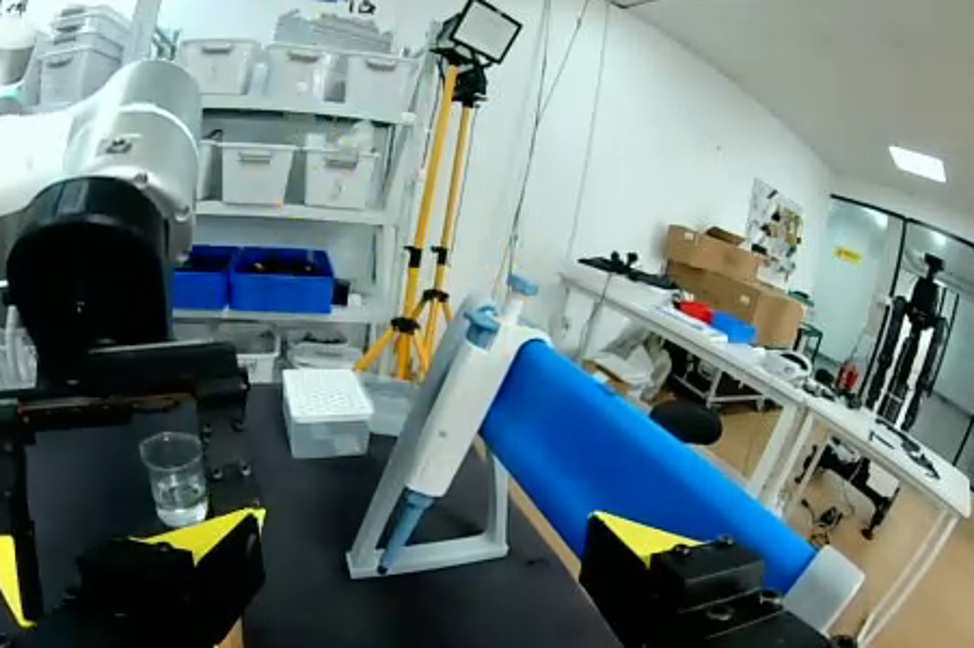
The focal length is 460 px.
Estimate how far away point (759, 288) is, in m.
2.38
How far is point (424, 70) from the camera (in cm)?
160.6
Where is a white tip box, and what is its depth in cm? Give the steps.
Pixel: (327, 407)
Edge pixels: (283, 413), (372, 413)
Apparent size = 372 − 283 = 89 px
True size ≈ 11.0 cm
Depth = focal length × true size / apparent size = 460 × 11.0 / 89 = 56.9 cm
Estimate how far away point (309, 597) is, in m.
0.36
